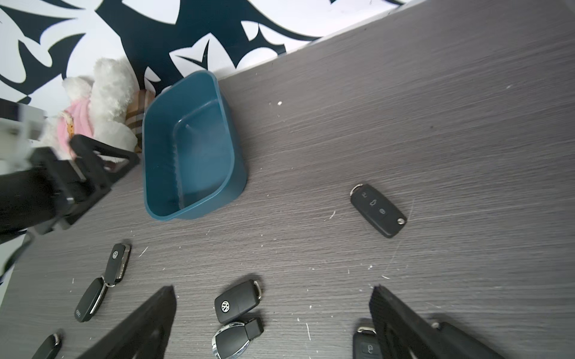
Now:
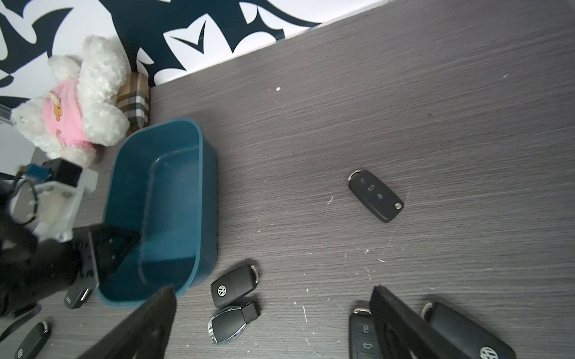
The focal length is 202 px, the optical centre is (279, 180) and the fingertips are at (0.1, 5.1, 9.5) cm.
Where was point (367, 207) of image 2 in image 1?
[369, 221]
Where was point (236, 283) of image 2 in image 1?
[239, 298]
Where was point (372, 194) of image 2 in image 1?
[374, 209]
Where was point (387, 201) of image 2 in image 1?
[389, 216]
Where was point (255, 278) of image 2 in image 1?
[258, 293]
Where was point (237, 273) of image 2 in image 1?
[240, 288]
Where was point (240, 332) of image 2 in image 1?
[243, 349]
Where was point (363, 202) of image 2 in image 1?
[365, 217]
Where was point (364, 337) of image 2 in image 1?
[368, 357]
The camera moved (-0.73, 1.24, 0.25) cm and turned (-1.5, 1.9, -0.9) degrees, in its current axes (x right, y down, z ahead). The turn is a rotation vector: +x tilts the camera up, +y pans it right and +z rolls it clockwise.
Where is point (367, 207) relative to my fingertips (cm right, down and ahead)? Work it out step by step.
In image 1: (369, 221)
Lens distortion: small
Corrected for the turn = (369, 221) rotated by (1.5, -1.9, 0.9) degrees = (360, 216)
Shift in y = 216 − 207 = 9 px, too small to triangulate
Estimated depth ≈ 25.8 cm
Right of the camera ≈ 11.3 cm
Down from the camera ≈ 3.2 cm
From the fingertips = (right, down, depth) − fingertips = (11.3, 3.2, 25.8) − (0.1, 5.1, 9.5) = (11.2, -1.9, 16.3) cm
Between the fingers? no
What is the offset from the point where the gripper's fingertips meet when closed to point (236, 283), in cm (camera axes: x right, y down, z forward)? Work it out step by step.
In image 1: (239, 298)
Lens distortion: small
Corrected for the turn = (239, 298) rotated by (1.5, -1.9, 0.9) degrees = (231, 291)
Shift in y = 291 − 283 = 8 px, too small to triangulate
Estimated depth ≈ 27.1 cm
Right of the camera ≈ -5.8 cm
Down from the camera ≈ 12.9 cm
From the fingertips = (right, down, depth) − fingertips = (-5.8, 12.9, 27.1) − (0.1, 5.1, 9.5) = (-5.9, 7.8, 17.6) cm
Between the fingers? no
